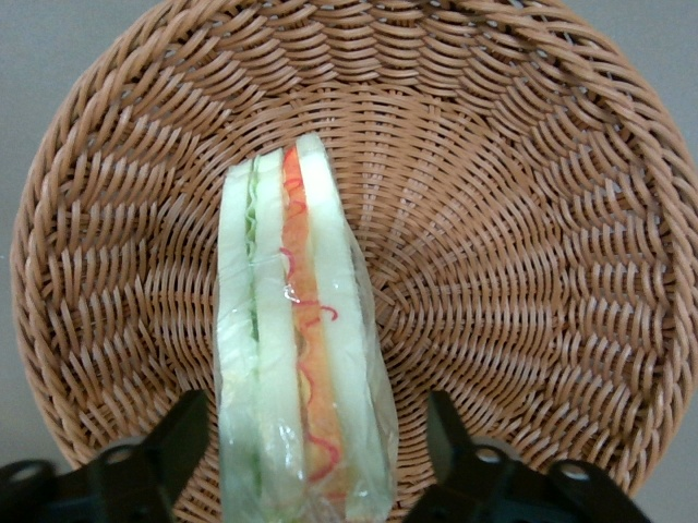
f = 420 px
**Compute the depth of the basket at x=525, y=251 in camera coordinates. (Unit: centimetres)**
21.1 cm

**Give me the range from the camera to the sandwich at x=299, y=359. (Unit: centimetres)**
13.0 cm

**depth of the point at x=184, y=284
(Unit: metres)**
0.220 m

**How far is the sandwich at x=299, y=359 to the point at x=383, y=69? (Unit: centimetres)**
13.6 cm

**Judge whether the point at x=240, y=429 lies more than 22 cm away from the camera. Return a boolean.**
False

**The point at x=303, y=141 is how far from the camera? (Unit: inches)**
6.9 in

